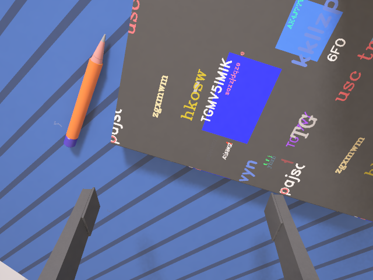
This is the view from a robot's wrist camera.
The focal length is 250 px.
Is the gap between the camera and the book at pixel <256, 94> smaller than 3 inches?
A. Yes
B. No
B

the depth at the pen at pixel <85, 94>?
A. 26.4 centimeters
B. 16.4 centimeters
B

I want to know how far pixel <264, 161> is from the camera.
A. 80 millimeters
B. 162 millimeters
B

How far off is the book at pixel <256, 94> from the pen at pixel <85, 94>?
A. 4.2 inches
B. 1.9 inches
A

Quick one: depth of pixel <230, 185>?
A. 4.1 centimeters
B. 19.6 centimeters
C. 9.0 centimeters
B

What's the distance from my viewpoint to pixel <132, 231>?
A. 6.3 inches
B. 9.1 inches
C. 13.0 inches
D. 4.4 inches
B

